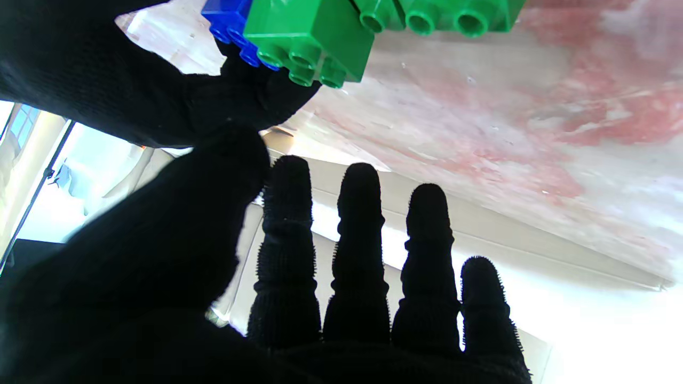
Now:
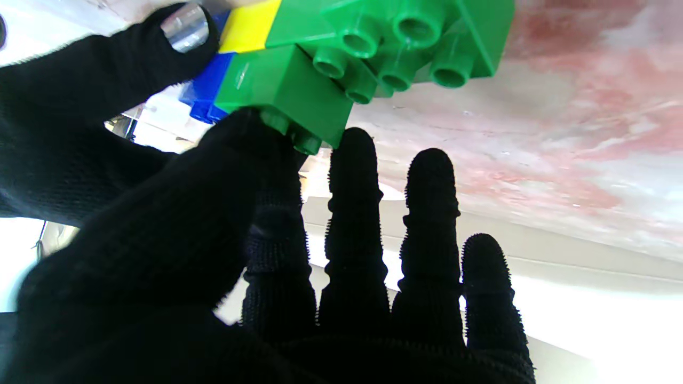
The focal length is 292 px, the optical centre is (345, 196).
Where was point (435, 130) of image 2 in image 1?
[435, 95]
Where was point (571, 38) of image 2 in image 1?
[576, 13]
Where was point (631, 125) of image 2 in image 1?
[608, 111]
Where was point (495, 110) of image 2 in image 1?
[495, 80]
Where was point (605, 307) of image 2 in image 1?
[549, 291]
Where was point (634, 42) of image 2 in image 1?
[627, 26]
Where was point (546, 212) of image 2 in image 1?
[517, 197]
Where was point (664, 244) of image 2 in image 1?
[611, 240]
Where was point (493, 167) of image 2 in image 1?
[480, 142]
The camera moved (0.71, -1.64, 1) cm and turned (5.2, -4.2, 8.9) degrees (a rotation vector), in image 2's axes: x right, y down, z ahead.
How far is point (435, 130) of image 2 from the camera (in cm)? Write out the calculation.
Same point in image 1: (435, 95)
Lens distortion: small
Without the rotation = (435, 95) rotated by (-5.2, 4.2, -8.9) degrees = (441, 108)
Parallax in y = 108 − 130 = -22 px
Pixels from centre = 108 − 196 = -88 px
Depth = (focal length × move down − pixels from centre × move ahead) / parallax = (292 × (-1.64) − (-88) × 1) / (-22) = (-478.88 − (-88)) / (-22) = -390.88 / (-22) = 17.8 cm
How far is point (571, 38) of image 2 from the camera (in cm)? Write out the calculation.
Same point in image 1: (576, 13)
Lens distortion: small
Without the rotation = (576, 13) rotated by (-5.2, 4.2, -8.9) degrees = (568, 4)
Parallax in y = 4 − 38 = -34 px
Pixels from centre = 4 − 196 = -192 px
Depth = (focal length × move down − pixels from centre × move ahead) / parallax = (292 × (-1.64) − (-192) × 1) / (-34) = (-478.88 − (-192)) / (-34) = -286.88 / (-34) = 8.4 cm
